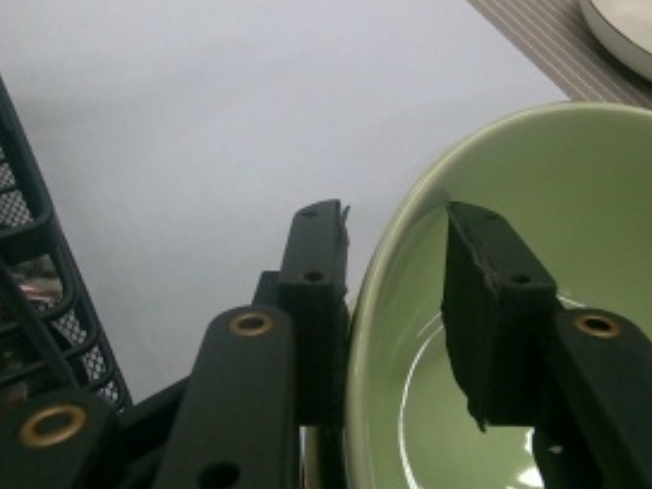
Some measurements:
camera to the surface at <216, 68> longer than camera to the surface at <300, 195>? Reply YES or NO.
YES

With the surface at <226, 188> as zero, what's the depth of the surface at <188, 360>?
-53 mm

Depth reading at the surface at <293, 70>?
313 mm

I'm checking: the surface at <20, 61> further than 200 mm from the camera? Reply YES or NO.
YES

